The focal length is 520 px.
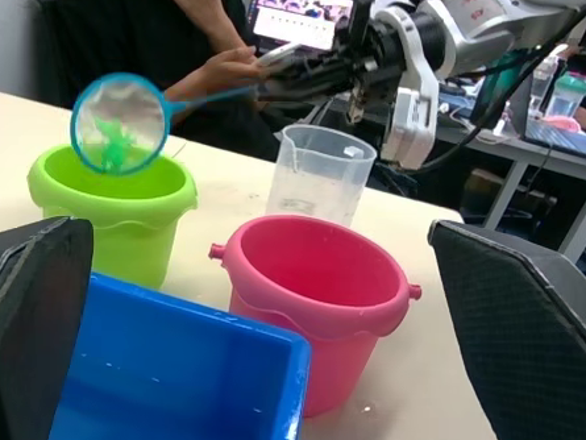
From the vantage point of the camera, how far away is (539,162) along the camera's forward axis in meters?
1.207

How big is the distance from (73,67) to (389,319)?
796mm

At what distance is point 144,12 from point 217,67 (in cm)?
20.8

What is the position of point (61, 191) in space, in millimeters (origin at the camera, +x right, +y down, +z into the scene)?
(-139, -17, 298)

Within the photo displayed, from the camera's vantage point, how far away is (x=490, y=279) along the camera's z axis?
8.3 cm

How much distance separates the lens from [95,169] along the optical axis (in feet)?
1.116

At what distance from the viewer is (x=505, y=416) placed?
7.9 cm

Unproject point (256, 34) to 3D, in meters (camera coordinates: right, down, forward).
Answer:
(-0.107, -0.529, 1.455)

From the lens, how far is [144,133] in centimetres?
34.2

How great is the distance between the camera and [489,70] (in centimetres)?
40.3

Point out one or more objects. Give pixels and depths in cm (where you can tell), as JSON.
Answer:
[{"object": "seated person", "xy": [182, 9], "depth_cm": 87.4}, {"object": "clear cup", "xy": [323, 171]}]

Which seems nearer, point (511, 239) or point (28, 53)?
point (511, 239)

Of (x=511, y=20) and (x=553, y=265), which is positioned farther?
(x=511, y=20)

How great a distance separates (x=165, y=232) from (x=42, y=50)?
29.36 inches

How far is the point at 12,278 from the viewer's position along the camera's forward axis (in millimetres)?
65

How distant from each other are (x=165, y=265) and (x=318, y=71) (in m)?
0.180

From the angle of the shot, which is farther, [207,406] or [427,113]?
[427,113]

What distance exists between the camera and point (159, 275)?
1.158 ft
